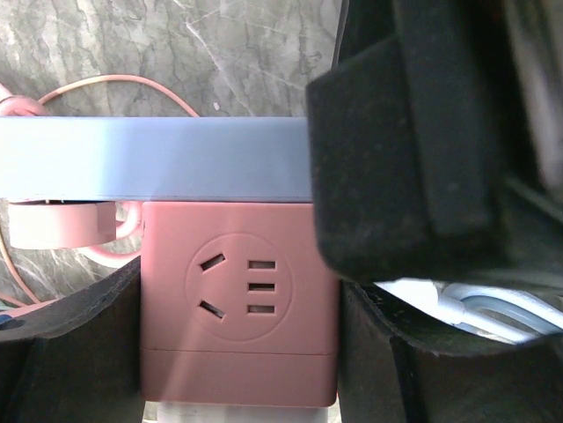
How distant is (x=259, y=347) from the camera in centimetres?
10.6

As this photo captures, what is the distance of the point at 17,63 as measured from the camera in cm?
22.2

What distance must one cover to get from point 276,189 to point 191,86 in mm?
128

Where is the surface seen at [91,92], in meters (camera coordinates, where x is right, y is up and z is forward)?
(-0.113, 0.070, 0.220)

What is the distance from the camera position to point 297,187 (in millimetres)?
113

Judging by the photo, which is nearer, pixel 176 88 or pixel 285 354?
pixel 285 354

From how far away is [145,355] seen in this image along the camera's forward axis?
107 mm

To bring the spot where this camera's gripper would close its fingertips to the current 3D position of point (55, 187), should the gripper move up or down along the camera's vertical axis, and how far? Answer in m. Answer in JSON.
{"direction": "up", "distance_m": 0.026}

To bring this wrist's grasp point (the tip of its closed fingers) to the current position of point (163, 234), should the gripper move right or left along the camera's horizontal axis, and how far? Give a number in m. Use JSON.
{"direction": "left", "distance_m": 0.021}

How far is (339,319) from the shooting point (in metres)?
0.113

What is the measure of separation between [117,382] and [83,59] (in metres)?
0.197

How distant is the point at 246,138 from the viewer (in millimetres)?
114

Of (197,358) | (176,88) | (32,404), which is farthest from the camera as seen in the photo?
(176,88)

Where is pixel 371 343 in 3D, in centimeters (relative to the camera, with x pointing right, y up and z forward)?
(2.0, -2.9, 8.4)

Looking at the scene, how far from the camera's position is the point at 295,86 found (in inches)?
8.06

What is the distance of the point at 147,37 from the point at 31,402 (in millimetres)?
201

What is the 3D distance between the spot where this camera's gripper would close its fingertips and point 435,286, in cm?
12.2

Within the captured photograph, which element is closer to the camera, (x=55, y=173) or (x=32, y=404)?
(x=32, y=404)

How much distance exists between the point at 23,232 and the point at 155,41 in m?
0.134

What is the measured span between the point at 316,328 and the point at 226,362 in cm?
2.7

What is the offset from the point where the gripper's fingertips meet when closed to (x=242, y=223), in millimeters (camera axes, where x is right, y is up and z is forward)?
(2, 15, -40)

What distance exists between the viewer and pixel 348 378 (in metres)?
0.105

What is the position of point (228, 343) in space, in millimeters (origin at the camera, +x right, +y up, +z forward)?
(-15, -37, 106)

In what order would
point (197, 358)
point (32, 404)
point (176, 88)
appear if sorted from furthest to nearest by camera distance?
point (176, 88) > point (197, 358) > point (32, 404)

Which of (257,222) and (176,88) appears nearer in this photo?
(257,222)

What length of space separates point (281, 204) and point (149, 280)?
44 mm

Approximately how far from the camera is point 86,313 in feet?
0.269
